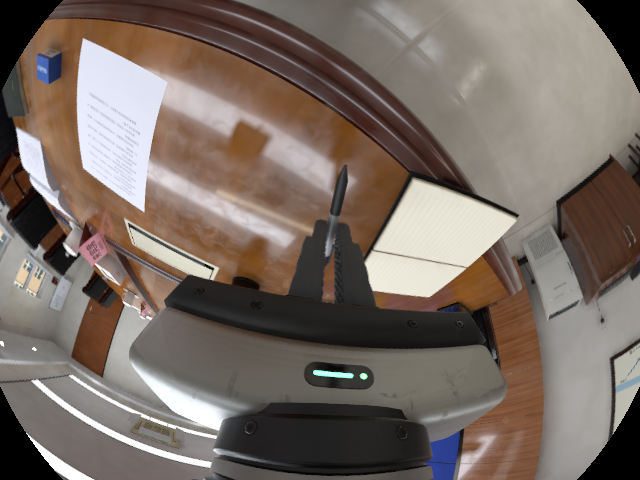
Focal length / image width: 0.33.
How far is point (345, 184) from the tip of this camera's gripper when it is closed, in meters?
0.062

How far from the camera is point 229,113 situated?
18.3 centimetres

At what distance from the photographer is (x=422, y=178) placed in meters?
0.218

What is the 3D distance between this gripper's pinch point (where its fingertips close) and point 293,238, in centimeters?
14.5

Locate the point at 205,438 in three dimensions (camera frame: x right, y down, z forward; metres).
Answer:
(-2.460, 4.264, 2.628)

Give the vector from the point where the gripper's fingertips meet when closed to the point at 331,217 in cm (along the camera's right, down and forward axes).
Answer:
(0.0, -1.3, -2.1)

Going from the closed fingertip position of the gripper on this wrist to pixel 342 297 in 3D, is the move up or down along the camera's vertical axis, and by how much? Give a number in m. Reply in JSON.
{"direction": "down", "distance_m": 0.036}

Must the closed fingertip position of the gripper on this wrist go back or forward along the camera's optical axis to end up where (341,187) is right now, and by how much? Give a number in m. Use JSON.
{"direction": "back", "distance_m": 0.049}

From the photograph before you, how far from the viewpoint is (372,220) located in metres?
0.288

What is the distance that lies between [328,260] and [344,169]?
0.126m

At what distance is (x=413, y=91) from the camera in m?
0.704

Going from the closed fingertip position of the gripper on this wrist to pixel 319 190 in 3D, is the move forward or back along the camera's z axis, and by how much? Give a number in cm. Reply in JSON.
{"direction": "forward", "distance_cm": 5.0}

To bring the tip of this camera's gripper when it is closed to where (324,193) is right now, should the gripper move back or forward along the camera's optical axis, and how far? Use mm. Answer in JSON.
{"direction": "forward", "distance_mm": 53}

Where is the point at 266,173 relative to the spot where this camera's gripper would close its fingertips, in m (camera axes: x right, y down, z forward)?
(-0.076, -0.074, 0.037)

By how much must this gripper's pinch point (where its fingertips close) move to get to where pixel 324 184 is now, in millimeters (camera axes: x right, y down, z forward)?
(-5, -60, 42)

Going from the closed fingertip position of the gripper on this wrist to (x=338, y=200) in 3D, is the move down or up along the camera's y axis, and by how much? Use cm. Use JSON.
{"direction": "up", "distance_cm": 2.5}

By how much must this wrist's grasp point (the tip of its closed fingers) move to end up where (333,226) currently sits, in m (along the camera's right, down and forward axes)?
(0.002, -0.005, -0.013)

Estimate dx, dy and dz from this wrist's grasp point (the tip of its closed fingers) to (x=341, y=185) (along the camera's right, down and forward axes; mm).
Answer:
(6, -34, -51)
